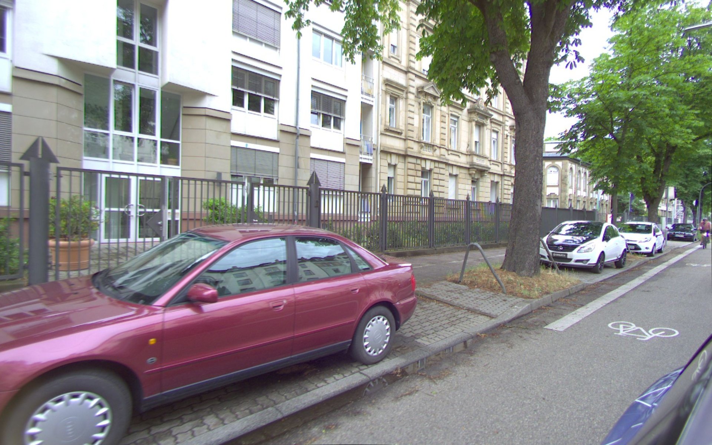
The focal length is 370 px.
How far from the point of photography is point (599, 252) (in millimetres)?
10330

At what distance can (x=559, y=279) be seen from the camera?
801cm

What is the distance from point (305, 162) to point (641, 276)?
1242 cm

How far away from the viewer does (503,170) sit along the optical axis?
29.2 metres

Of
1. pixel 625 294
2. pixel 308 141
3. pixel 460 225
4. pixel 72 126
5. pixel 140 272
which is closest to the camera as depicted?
pixel 140 272

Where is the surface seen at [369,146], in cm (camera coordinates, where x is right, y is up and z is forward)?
(98, 360, 1922)

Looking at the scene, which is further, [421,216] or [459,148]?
[459,148]

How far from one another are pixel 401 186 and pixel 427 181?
299cm

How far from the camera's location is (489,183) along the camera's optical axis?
28.1 meters

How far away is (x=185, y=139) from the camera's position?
1328 centimetres

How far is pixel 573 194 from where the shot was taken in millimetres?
41420

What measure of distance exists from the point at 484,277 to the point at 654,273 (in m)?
6.68

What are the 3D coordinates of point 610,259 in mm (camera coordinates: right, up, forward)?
(7791, -1185, 11046)

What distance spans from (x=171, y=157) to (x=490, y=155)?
2194 cm

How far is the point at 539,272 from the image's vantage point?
317 inches

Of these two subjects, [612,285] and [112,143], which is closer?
[612,285]

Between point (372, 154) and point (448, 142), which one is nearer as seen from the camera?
point (372, 154)

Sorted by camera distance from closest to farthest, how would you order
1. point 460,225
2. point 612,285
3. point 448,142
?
1. point 612,285
2. point 460,225
3. point 448,142

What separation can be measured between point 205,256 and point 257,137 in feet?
41.3

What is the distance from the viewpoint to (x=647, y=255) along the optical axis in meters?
14.7

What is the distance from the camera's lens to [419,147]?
21.9 m

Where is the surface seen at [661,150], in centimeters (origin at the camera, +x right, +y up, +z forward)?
(1712, 363, 2032)

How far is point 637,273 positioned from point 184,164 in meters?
14.9
